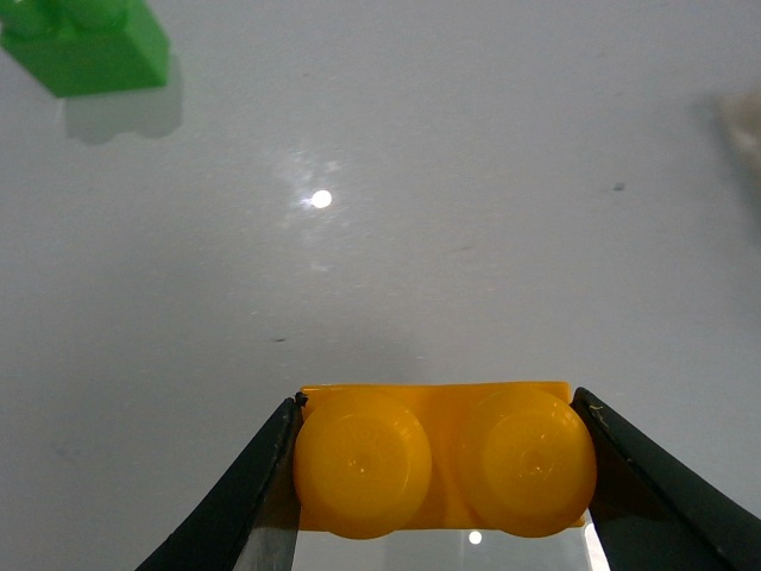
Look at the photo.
Tell me how wide the yellow block is.
A) 28 millimetres
B) 59 millimetres
A)

Along whichever side is longest, how long is the yellow block?
A) 54 millimetres
B) 36 millimetres
A)

What's the range from the camera to the yellow block?
A) 40 millimetres
B) 18 millimetres
C) 184 millimetres
D) 86 millimetres
D)

